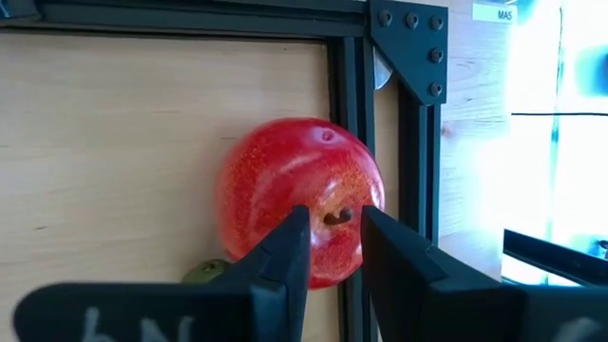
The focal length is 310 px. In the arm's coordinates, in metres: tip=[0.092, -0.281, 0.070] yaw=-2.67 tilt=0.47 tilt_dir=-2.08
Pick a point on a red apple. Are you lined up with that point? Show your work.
Red apple: pixel (299, 198)
Where the gripper would land: (313, 213)
Gap right in the image ≈ -0.005 m
Gap up in the image ≈ 0.006 m
Image right, in the arm's axes = (cos(yaw), sin(yaw)) = (cos(-2.67), sin(-2.67)) = (-0.891, -0.454)
Image up, in the arm's axes = (-sin(yaw), cos(yaw)) = (0.454, -0.891)
Move = gap right × image right + gap up × image up = -0.005 × (-0.891, -0.454) + 0.006 × (0.454, -0.891) = (0.007, -0.003) m
Goal = tip + move = (0.092, -0.281) + (0.007, -0.003) = (0.099, -0.284) m
Length of the move = √(0.007² + (-0.003)²) = 0.008 m
Lined up (within 0.02 m)? 0.008 < 0.02, so yes
